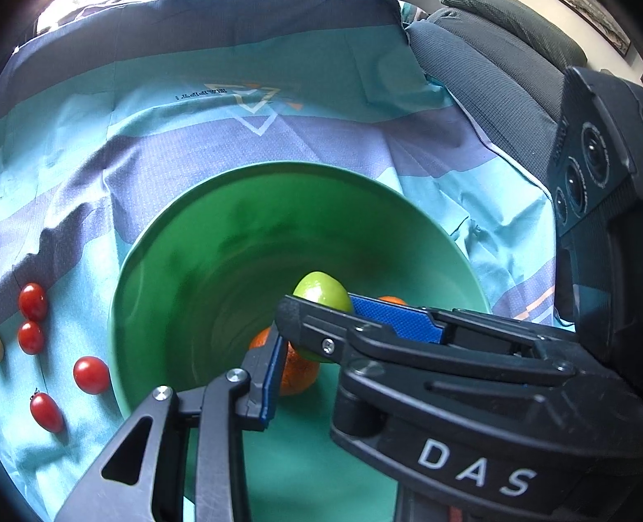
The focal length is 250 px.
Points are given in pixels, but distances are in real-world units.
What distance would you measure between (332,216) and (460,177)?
36.2 cm

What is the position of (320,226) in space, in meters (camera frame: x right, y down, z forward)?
(-0.001, -0.026, 0.193)

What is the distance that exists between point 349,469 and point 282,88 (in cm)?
53.2

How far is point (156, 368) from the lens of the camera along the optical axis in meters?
0.095

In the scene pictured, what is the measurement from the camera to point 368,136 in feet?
1.266

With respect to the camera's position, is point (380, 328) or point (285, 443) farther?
point (285, 443)

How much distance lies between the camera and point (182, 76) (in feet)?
0.982

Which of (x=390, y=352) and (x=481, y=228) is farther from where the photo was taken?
(x=481, y=228)

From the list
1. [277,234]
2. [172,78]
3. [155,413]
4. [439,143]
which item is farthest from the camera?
[439,143]

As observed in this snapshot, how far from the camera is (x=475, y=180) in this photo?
0.406 metres

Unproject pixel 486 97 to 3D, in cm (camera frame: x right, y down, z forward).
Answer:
(39.3, -39.5, 41.1)

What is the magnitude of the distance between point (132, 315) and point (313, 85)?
489mm

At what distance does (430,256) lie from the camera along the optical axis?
0.559 feet

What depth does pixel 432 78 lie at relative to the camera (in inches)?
17.46

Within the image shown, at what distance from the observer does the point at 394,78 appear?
16.32 inches

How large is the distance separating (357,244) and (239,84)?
383mm

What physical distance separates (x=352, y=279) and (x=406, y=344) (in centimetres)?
14.6

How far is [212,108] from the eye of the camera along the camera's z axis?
0.930 ft

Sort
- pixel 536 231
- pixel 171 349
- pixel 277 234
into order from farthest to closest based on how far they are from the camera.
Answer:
1. pixel 536 231
2. pixel 277 234
3. pixel 171 349

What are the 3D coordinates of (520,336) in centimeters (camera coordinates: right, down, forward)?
(8.0, 3.0, 7.5)

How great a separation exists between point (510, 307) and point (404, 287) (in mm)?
235

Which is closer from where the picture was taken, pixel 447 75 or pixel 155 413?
pixel 155 413

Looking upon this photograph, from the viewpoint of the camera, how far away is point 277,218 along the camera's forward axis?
181 millimetres
